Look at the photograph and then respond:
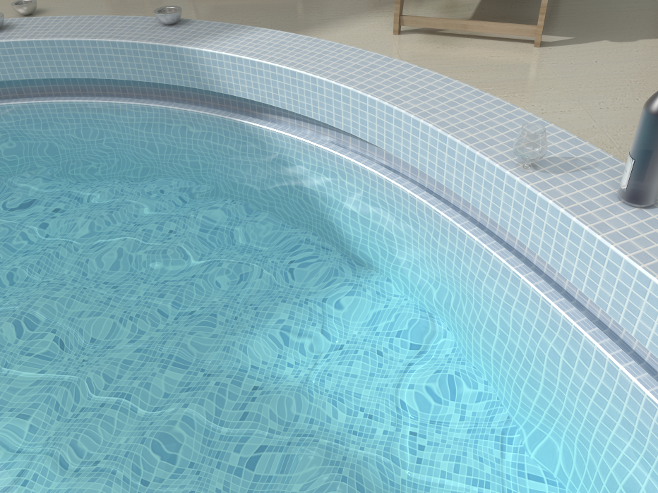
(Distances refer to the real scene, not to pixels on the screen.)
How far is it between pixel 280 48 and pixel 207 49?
1.13 feet

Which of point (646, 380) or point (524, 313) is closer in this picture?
point (646, 380)

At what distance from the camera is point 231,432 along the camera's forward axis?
1.64 m

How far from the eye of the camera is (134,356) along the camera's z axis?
186 cm

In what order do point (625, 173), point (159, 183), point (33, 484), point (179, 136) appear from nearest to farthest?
point (33, 484) < point (625, 173) < point (159, 183) < point (179, 136)

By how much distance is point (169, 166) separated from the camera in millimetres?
2727

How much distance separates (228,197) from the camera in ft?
8.26

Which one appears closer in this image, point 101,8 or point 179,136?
point 179,136

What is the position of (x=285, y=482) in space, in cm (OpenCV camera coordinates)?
(-11, 57, 152)

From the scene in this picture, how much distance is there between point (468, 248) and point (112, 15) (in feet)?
8.51

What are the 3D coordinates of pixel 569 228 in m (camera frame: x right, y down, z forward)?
(0.68, -0.05, 1.78)

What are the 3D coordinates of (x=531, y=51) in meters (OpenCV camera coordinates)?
(0.95, -0.92, 2.92)

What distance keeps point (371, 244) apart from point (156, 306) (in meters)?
0.77

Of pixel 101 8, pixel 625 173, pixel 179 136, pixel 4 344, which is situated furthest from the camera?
pixel 101 8

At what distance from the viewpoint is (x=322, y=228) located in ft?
7.63

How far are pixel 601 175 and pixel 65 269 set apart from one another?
1812mm

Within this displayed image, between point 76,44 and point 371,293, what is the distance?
6.83 ft

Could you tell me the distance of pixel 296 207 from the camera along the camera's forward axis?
2441mm

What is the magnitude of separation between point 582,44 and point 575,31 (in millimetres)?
172

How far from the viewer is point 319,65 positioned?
2.69 metres

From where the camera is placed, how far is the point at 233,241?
2287mm

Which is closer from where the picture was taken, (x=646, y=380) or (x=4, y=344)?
(x=646, y=380)

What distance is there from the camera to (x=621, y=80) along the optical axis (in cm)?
264
